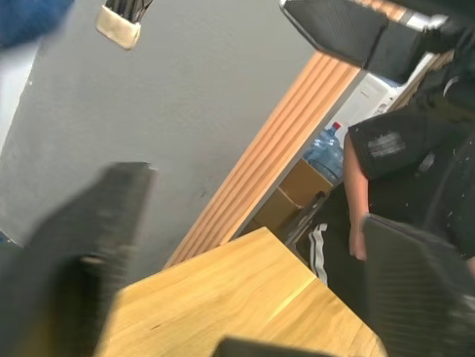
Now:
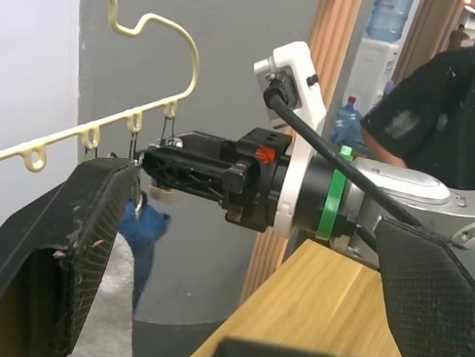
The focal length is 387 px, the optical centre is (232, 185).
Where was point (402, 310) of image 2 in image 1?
on the gripper
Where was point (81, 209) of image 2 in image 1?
on the gripper
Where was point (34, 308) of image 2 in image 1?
on the gripper
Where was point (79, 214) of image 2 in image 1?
on the gripper
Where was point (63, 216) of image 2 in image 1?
on the gripper
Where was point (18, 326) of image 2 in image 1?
on the gripper
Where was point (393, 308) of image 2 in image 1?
on the gripper
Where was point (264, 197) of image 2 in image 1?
moved
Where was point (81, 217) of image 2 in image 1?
on the gripper
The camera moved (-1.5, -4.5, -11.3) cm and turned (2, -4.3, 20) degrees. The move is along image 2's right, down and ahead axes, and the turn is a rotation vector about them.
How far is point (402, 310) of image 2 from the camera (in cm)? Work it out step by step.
Same point in image 1: it moves with the camera, so can't triangulate
Estimated depth ≈ 8.9 cm
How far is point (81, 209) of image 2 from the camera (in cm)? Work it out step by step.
Same point in image 1: it moves with the camera, so can't triangulate
Estimated depth ≈ 7.0 cm
